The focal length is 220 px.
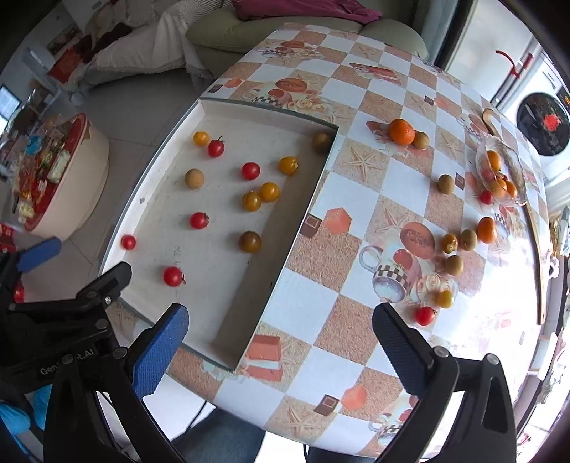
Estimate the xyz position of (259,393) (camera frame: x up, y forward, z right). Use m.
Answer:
(-0.166, 0.200, -0.022)

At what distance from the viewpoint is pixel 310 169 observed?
25.0 centimetres

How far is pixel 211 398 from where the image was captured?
0.658 feet

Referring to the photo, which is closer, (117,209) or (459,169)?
(459,169)

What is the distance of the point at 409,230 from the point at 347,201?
8.4cm

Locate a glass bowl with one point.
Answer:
[513, 157]

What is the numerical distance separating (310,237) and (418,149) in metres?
0.214

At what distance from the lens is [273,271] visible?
22.7cm

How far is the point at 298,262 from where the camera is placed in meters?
0.232

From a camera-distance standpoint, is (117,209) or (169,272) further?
(117,209)

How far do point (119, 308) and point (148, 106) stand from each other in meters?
1.494

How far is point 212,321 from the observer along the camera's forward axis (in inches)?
8.61

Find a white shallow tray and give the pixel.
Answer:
[306, 199]

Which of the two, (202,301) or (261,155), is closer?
(202,301)

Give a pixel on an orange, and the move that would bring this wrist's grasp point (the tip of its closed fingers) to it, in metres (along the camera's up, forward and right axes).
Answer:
(402, 131), offset (0.184, 0.099, 0.160)

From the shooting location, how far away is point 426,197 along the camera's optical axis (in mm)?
235

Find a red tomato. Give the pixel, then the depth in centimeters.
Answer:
(425,315), 19.3 centimeters

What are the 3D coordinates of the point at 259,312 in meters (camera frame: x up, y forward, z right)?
(-0.072, 0.219, -0.021)

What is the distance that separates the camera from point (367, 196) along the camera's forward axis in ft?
0.793

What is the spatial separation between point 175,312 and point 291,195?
0.607 feet

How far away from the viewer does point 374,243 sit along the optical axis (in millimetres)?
229
